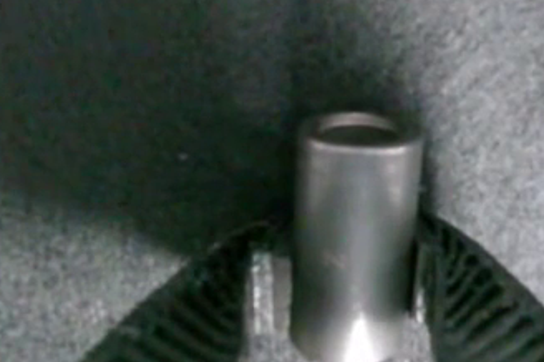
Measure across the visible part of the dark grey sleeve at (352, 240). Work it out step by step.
True size ≈ 1.8 cm
Edge pixels: (294, 237), (412, 244)
Size in pixels = √((412 - 294)² + (244 - 237)²) = 118 px
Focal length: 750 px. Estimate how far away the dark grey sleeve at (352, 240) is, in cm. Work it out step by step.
Distance from the camera = focal length × true size / size in pixels = 750 × 1.8 / 118 = 11.4 cm
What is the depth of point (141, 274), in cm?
12.4
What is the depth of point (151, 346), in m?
0.091
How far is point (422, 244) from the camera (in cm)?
11.3
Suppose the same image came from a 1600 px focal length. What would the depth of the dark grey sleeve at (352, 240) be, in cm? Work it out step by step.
Distance from the camera = focal length × true size / size in pixels = 1600 × 1.8 / 118 = 24.4 cm
